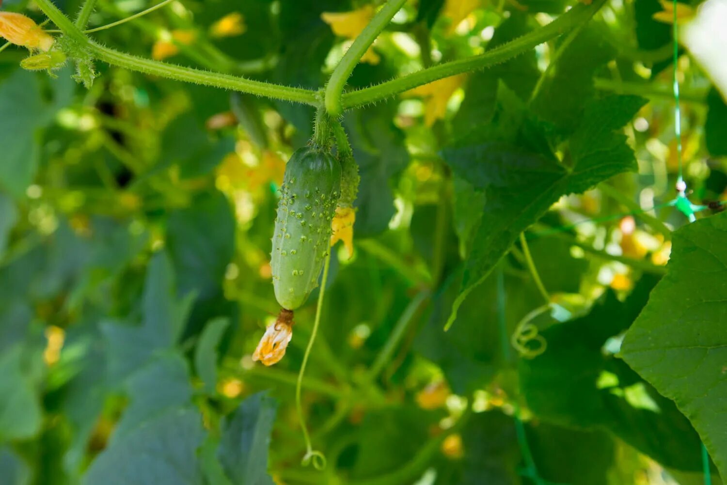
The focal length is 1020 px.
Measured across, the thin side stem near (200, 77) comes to 6 mm.
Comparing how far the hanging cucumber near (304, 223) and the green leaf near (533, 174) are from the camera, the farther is the green leaf.
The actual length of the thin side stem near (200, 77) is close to 100 mm.
